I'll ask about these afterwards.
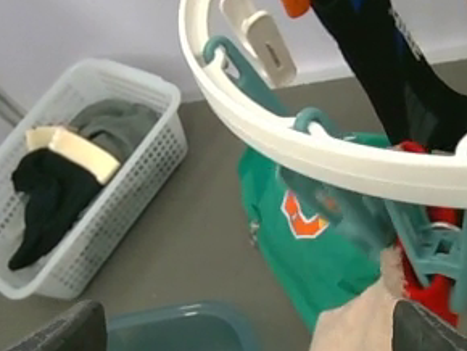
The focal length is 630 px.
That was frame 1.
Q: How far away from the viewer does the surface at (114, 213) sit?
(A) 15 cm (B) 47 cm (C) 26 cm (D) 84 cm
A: D
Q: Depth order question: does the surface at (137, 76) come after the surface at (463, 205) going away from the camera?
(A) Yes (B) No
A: A
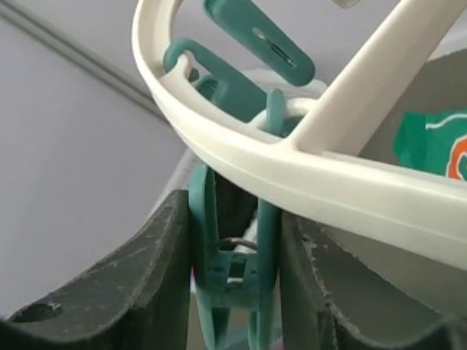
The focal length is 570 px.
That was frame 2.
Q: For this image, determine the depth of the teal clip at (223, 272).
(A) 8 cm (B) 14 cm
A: B
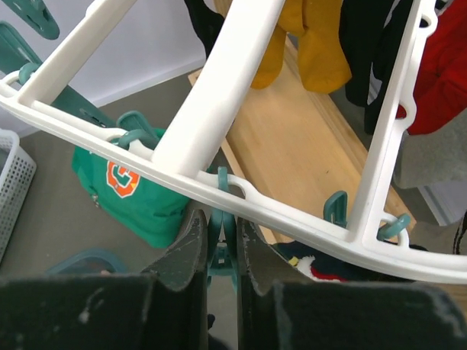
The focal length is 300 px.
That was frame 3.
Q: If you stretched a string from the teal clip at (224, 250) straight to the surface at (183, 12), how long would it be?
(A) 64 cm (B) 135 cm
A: A
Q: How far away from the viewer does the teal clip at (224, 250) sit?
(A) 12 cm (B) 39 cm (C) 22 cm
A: A
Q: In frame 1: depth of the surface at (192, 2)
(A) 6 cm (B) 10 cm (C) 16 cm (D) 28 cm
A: D
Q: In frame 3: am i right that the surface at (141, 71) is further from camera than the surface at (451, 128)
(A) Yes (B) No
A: A
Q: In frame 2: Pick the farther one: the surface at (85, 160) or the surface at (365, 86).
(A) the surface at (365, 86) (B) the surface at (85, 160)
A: B
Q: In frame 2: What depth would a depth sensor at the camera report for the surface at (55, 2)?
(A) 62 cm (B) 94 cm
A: B
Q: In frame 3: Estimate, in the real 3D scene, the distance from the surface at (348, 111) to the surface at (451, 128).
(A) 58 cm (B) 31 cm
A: B
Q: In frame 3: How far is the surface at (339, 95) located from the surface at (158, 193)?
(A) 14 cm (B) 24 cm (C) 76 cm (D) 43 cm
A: D
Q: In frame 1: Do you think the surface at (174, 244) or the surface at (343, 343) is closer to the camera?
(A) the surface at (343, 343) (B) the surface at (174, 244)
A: A
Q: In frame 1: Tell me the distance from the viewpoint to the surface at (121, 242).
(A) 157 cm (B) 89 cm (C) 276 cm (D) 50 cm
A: B
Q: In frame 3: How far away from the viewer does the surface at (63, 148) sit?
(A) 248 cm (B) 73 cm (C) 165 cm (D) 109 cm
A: B
